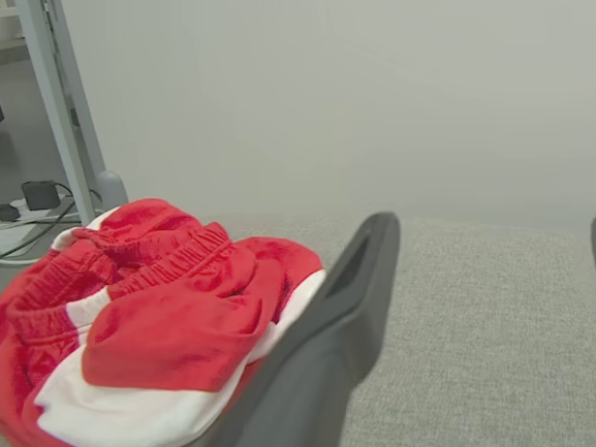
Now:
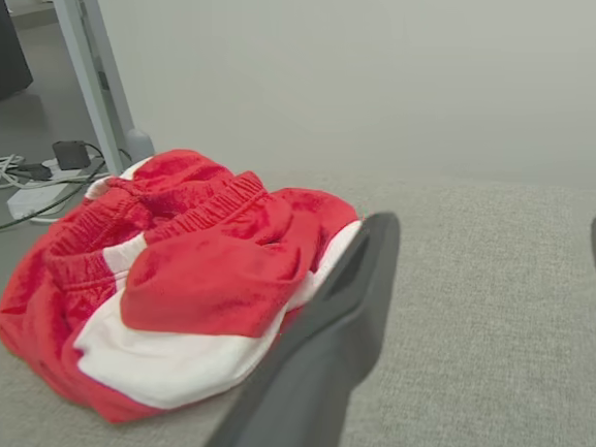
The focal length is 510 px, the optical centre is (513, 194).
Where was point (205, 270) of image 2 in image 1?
[165, 326]
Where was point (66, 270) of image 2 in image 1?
[29, 325]
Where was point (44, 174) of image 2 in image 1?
[12, 215]
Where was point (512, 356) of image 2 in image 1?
[469, 404]
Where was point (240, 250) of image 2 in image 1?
[201, 304]
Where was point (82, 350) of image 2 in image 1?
[42, 407]
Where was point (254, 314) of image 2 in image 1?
[213, 368]
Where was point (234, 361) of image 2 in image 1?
[193, 416]
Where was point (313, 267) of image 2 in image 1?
[275, 318]
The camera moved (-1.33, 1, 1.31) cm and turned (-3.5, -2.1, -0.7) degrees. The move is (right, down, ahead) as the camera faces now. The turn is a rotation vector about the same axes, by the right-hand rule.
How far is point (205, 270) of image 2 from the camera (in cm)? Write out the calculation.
Match in image 1: (165, 326)
Lens distortion: too large to triangulate
Depth ≈ 22.0 cm
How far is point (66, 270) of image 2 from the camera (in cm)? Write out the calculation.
Match in image 1: (29, 325)
Lens distortion: too large to triangulate
Depth ≈ 24.8 cm
